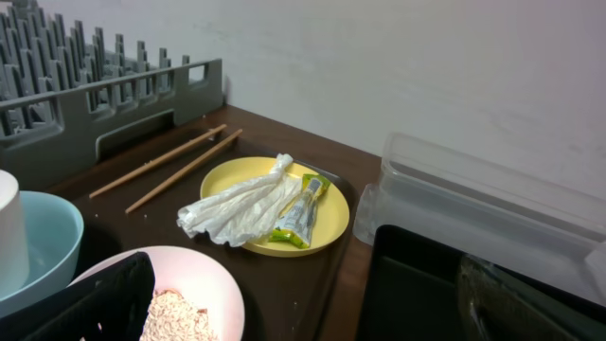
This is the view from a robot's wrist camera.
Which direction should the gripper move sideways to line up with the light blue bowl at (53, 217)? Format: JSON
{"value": "left"}

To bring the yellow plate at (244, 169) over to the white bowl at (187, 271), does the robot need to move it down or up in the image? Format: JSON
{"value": "down"}

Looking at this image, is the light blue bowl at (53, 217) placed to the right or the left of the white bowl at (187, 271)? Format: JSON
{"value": "left"}

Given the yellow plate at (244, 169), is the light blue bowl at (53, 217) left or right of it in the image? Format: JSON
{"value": "left"}

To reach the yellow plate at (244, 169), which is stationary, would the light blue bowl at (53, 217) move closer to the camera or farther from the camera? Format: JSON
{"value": "farther"}

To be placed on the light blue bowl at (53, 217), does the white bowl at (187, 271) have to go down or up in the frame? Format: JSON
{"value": "up"}

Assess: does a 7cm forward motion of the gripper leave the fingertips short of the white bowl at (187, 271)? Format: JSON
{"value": true}

